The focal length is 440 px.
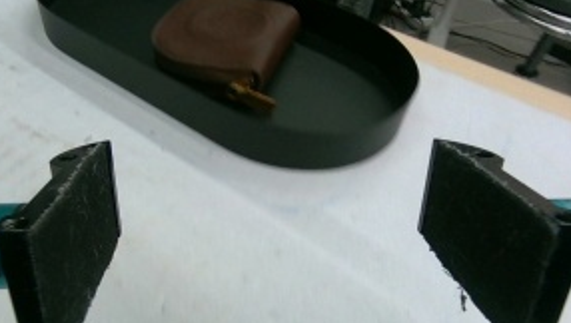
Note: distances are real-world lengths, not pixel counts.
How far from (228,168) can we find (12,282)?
0.584ft

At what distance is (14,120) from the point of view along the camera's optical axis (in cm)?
24.3

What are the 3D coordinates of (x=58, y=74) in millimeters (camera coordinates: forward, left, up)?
(280, 153, 59)

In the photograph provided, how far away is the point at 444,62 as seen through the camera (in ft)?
1.281

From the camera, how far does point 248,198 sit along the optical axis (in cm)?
23.0

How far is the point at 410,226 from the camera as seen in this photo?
0.769 ft

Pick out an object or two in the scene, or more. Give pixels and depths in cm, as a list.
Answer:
- tray (292, 148): 24.0 cm

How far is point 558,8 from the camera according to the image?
84.5cm

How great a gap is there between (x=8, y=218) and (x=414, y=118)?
0.273 meters

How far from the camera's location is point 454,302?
0.674 ft

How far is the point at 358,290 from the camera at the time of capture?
0.201 m

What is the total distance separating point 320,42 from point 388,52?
0.189ft

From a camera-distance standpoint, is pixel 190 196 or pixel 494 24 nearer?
pixel 190 196

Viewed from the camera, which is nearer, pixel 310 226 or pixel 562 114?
pixel 310 226

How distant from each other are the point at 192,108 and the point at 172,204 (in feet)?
0.200

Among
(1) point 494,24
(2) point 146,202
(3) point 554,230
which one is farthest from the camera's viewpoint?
(1) point 494,24

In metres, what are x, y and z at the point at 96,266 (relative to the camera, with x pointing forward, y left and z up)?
(0.092, 0.042, -0.023)

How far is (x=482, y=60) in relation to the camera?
5.757ft
